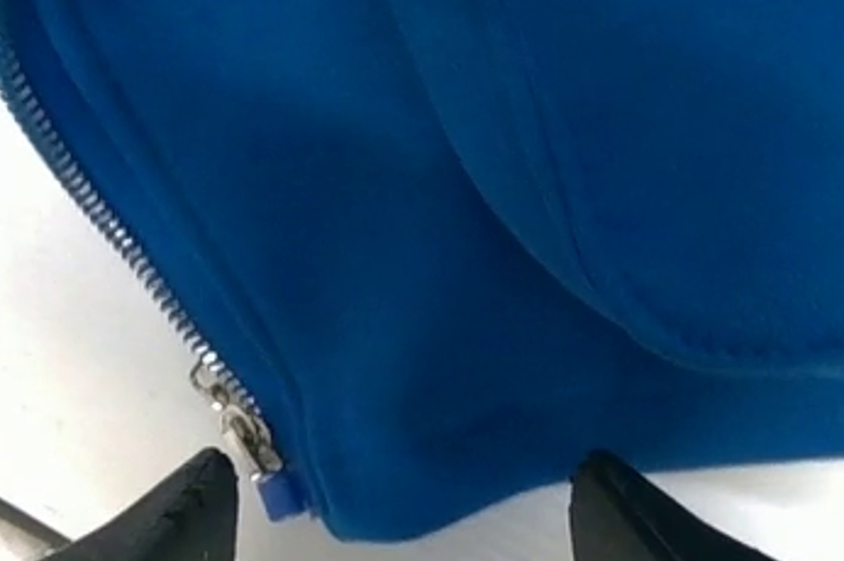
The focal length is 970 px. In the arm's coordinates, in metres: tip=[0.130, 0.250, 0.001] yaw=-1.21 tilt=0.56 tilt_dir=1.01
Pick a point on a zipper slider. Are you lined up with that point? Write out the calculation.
Zipper slider: pixel (242, 425)
Spot straight below the gripper: (390, 466)
Offset right in the image ≈ -0.028 m
Offset up in the image ≈ 0.001 m
Image right, in the arm's axes = (cos(yaw), sin(yaw)) = (cos(-1.21), sin(-1.21)) = (0.353, -0.936)
Image up, in the arm's axes = (-sin(yaw), cos(yaw)) = (0.936, 0.353)
Move = offset right * image right + offset up * image up = -0.028 * (0.353, -0.936) + 0.001 * (0.936, 0.353) = (-0.009, 0.027) m
Goal = tip + move = (0.130, 0.250) + (-0.009, 0.027) = (0.121, 0.277) m
Length of the move = sqrt((-0.009)^2 + 0.027^2) = 0.028 m
Lined up (within 0.02 m)? 0.028 >= 0.02, so no
